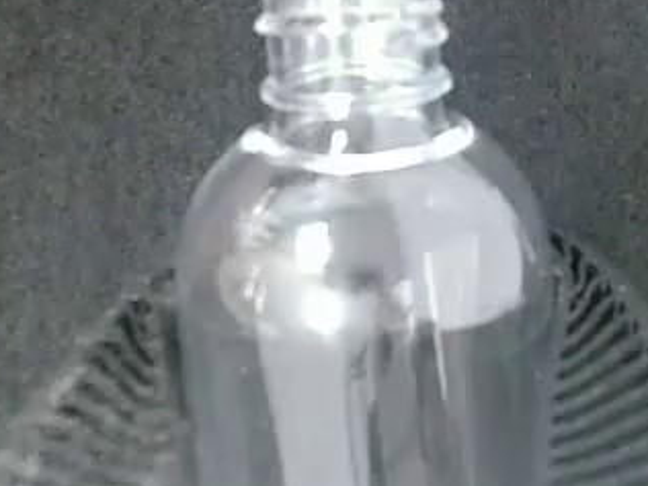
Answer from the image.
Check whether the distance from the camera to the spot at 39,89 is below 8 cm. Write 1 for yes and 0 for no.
0

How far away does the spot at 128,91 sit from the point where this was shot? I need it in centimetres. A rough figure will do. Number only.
16

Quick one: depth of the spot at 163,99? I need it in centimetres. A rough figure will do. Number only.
16

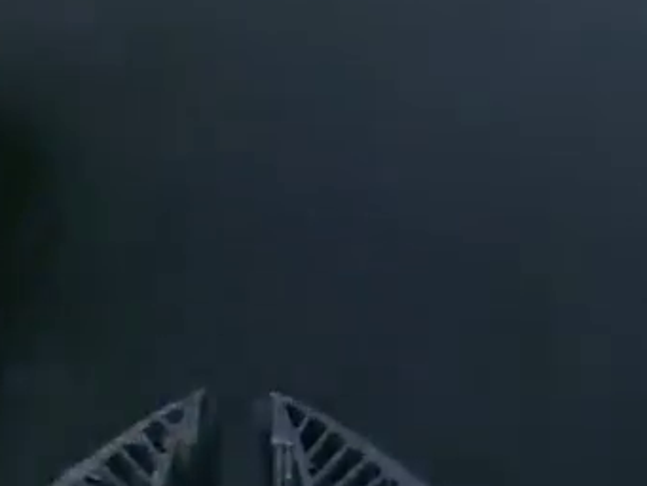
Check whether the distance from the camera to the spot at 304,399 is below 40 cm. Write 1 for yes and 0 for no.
1

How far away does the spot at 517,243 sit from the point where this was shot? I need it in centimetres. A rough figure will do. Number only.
24

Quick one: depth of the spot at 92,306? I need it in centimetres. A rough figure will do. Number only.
21

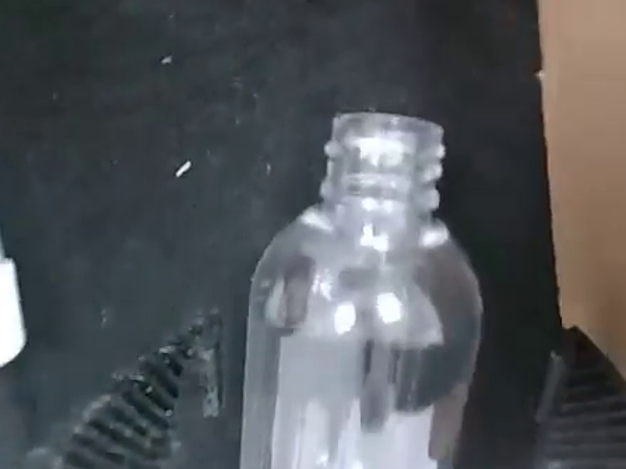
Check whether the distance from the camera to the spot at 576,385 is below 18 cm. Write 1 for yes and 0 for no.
1

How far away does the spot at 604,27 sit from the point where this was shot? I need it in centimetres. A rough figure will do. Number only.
11

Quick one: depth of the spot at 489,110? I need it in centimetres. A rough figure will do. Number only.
13

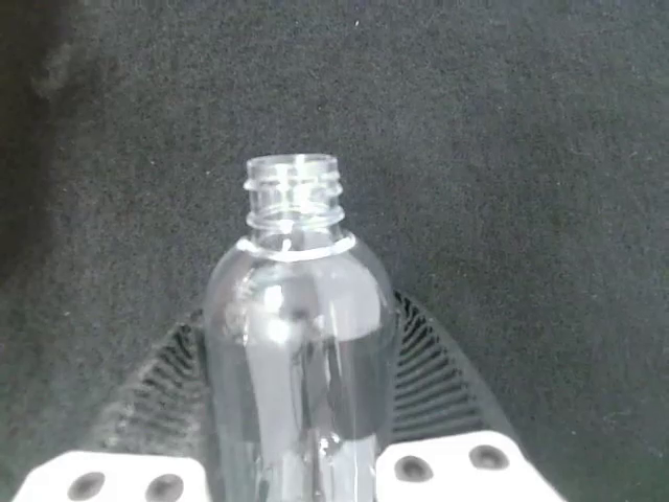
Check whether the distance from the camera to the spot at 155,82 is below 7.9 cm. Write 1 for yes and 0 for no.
0

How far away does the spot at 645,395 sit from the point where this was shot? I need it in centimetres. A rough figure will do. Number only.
17

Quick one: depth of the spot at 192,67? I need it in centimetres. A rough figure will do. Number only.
17

